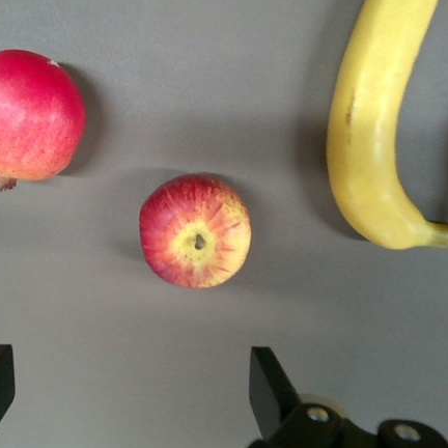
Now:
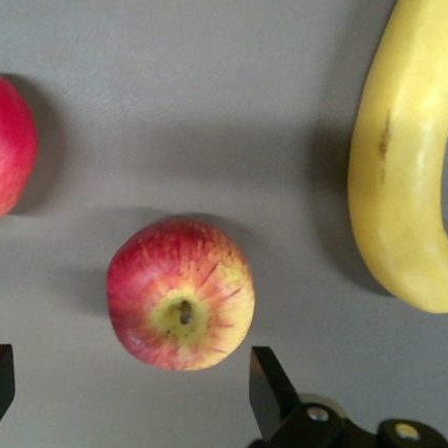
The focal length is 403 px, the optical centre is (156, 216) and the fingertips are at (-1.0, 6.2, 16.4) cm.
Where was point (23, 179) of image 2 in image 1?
[76, 143]
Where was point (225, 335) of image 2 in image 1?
[228, 257]
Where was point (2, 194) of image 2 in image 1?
[63, 153]
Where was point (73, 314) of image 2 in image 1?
[109, 255]
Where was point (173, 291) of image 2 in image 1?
[190, 224]
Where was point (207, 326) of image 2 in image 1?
[215, 250]
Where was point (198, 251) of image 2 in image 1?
[208, 194]
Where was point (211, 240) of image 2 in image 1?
[218, 187]
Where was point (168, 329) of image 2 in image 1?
[186, 254]
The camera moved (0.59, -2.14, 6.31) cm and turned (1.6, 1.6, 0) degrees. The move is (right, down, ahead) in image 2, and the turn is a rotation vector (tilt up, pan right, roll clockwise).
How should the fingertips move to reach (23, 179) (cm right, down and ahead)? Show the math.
Same point in image 1: (76, 143)
Lens distortion: small
Without the rotation = (76, 143) rotated by (-1.6, -1.6, 0) degrees = (65, 154)
Parallax in x = 65 - 23 = 42 px
Pixels from centre = 65 - 156 = -91 px
Depth = (focal length * move right - pixels from centre * move ahead) / parallax = (403 * 0.59 - (-91) * 6.31) / 42 = (237.77 - (-574.21)) / 42 = 811.98 / 42 = 19.3 cm
Right of the camera = (x - centre x) * depth / focal length = (23 - 156) * 19.3 / 403 = -6.4 cm
Down from the camera = (y - centre y) * depth / focal length = (179 - 216) * 19.3 / 403 = -1.8 cm
From the fingertips = (right, down, depth) - fingertips = (-6.4, -1.8, 19.3) - (-1.0, 6.2, 16.4) = (-5.4, -8.0, 2.9) cm
Is that point where the fingertips would close? no
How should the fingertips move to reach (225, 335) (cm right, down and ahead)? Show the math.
Same point in image 1: (228, 257)
Lens distortion: small
Without the rotation = (228, 257) rotated by (-1.6, -1.6, 0) degrees = (217, 268)
Parallax in y = 268 - 335 = -67 px
Pixels from centre = 268 - 216 = 52 px
Depth = (focal length * move down - pixels from centre * move ahead) / parallax = (403 * (-2.14) - 52 * 6.31) / (-67) = (-862.42 - 328.12) / (-67) = -1190.54 / (-67) = 17.8 cm
Right of the camera = (x - centre x) * depth / focal length = (225 - 156) * 17.8 / 403 = 3.0 cm
Down from the camera = (y - centre y) * depth / focal length = (335 - 216) * 17.8 / 403 = 5.3 cm
From the fingertips = (right, down, depth) - fingertips = (3.0, 5.3, 17.8) - (-1.0, 6.2, 16.4) = (4.0, -0.9, 1.4) cm
Is that point where the fingertips would close? maybe
